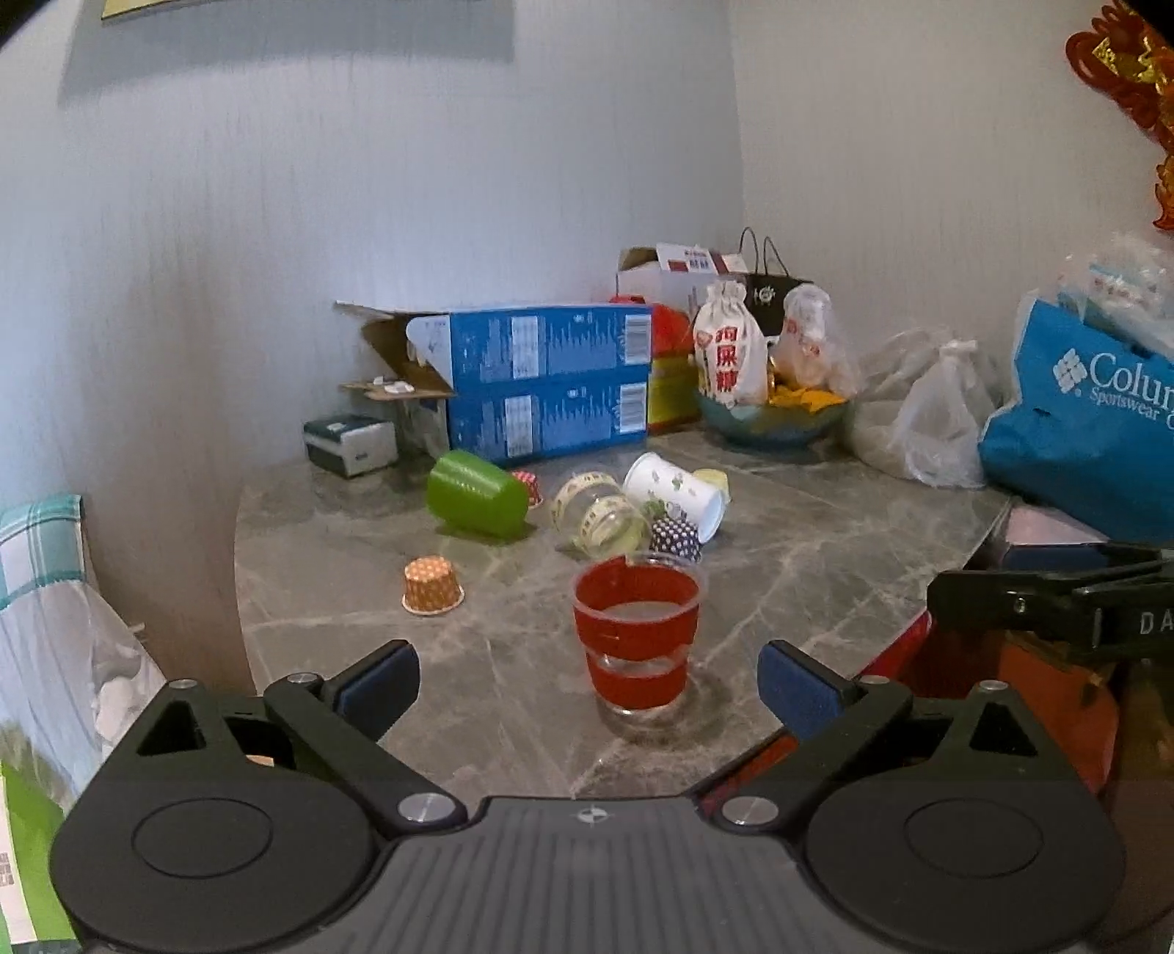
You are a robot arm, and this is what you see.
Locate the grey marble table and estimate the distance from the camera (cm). x=821, y=565, 43.8 cm
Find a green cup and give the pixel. x=478, y=495
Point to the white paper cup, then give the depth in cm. x=676, y=495, 46.7 cm
